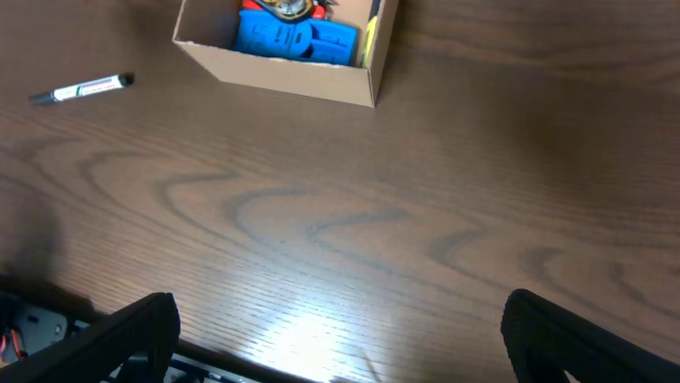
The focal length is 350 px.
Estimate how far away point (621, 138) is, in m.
0.349
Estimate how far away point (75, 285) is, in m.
0.419
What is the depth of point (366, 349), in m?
0.363
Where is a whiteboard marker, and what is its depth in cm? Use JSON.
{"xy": [112, 83], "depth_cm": 42.3}
